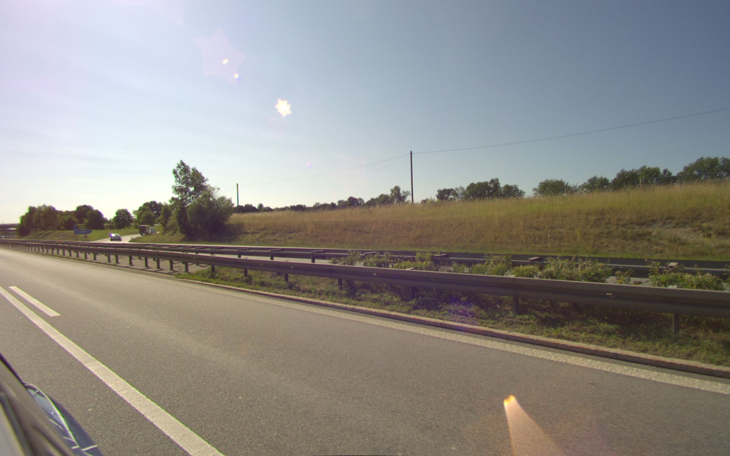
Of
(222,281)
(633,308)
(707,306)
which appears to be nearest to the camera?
(707,306)

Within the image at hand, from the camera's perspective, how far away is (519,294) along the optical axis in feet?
18.5

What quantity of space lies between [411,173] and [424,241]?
1371 centimetres

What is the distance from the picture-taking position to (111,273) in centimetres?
1534

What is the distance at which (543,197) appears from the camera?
31866 mm

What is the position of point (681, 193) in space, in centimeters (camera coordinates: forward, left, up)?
(2299, -1949, 197)

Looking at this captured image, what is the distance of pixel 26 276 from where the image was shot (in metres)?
14.9

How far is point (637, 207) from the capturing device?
22786 millimetres

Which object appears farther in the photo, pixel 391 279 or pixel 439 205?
pixel 439 205

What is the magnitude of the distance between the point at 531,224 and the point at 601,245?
482 centimetres

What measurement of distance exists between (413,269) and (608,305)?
3.35 meters

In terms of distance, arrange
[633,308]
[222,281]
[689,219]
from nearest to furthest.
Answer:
[633,308] → [222,281] → [689,219]

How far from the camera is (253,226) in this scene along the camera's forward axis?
48.8 meters

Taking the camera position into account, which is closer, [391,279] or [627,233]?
[391,279]

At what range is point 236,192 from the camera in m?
66.5

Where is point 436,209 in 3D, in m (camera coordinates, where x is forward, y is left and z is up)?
(33.99, -6.90, 1.45)

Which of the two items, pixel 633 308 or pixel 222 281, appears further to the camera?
pixel 222 281

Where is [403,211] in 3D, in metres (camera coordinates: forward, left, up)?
(36.31, -4.23, 1.39)

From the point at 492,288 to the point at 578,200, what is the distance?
81.0ft

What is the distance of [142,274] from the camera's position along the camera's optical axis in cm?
1478

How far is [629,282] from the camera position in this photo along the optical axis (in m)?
5.36

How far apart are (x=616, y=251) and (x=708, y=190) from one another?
7959 millimetres

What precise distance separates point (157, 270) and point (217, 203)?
37.7 metres
